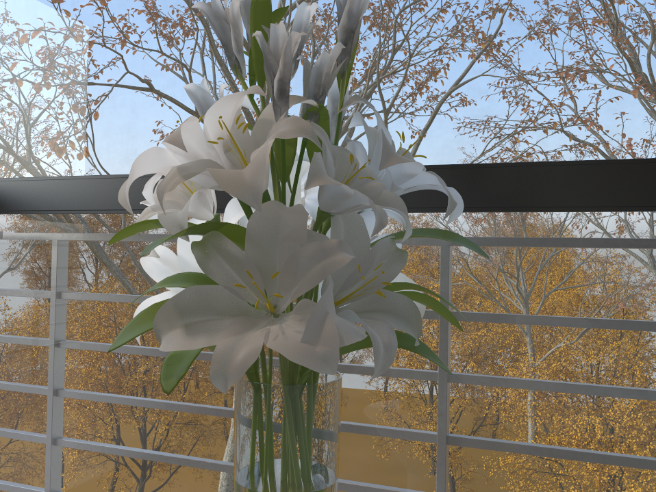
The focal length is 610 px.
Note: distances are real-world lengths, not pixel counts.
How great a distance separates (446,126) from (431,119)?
33.9 feet

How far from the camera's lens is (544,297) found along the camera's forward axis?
3204cm

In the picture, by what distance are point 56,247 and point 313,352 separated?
19.8ft

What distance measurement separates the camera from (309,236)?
67 cm

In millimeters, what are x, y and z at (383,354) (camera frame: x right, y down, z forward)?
(60, 117, 654)

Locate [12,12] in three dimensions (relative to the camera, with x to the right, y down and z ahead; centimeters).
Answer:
(-201, -149, 388)

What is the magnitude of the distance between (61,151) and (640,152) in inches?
372

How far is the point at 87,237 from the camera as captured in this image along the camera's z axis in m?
5.93

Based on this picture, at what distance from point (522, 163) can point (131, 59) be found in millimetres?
3265

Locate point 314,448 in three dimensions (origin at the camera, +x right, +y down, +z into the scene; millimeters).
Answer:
(-16, 248, 744)

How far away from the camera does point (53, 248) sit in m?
5.97

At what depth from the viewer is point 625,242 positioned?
4179 mm

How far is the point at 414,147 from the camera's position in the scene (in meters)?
13.1

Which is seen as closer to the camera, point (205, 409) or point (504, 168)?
point (504, 168)

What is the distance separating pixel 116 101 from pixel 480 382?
324 centimetres

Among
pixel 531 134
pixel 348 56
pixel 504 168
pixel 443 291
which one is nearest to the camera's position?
pixel 348 56

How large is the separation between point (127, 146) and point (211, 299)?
3.36 metres

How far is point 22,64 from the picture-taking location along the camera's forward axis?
393cm

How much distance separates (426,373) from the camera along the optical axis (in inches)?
189

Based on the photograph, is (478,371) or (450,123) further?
(478,371)

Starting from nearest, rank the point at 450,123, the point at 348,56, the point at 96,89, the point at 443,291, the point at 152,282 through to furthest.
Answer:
the point at 348,56
the point at 450,123
the point at 96,89
the point at 443,291
the point at 152,282

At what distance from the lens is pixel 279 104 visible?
0.69 meters

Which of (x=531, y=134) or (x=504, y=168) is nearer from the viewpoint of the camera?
(x=504, y=168)
